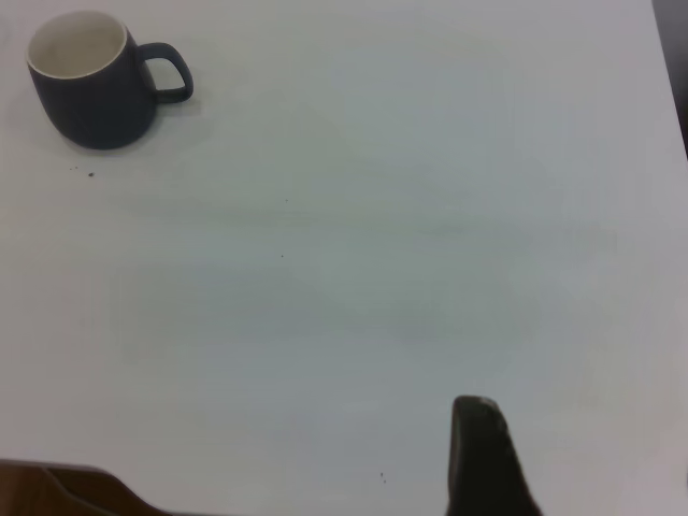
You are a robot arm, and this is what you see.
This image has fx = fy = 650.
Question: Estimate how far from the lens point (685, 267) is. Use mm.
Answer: 511 mm

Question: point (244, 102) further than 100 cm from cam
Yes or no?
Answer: no

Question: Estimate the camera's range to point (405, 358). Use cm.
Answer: 47.9 cm

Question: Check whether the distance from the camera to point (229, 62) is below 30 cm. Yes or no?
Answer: no

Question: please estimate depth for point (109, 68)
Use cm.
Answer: 50.2 cm

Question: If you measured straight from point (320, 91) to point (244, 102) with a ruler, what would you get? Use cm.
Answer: 7.0 cm

